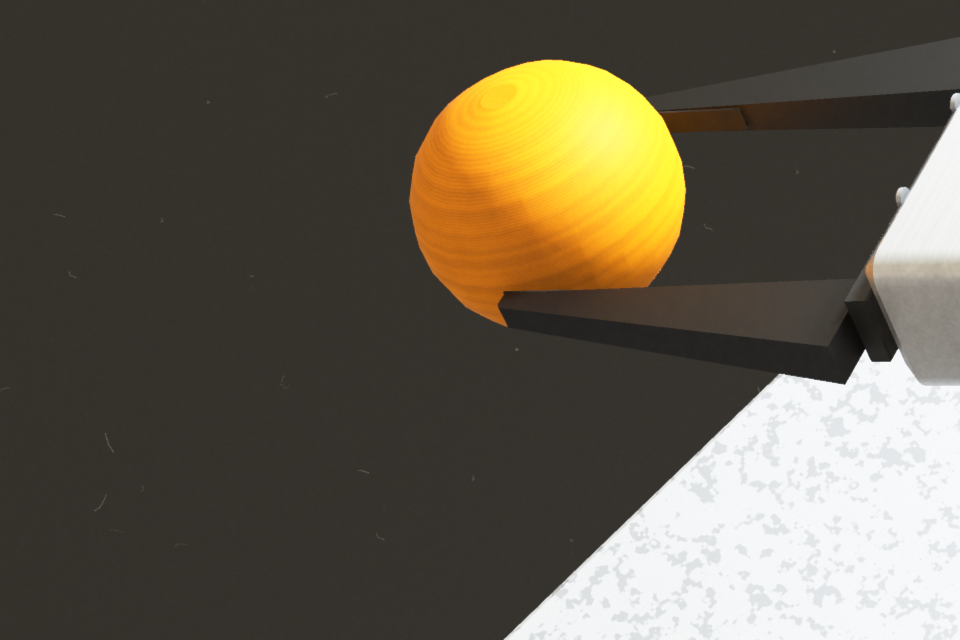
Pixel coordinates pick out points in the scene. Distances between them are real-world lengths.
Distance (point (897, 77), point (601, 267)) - 8.5 cm
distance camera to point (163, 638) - 243.1 cm
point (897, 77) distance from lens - 98.8 cm
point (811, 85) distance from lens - 100.1 cm
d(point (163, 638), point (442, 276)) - 145.5 cm
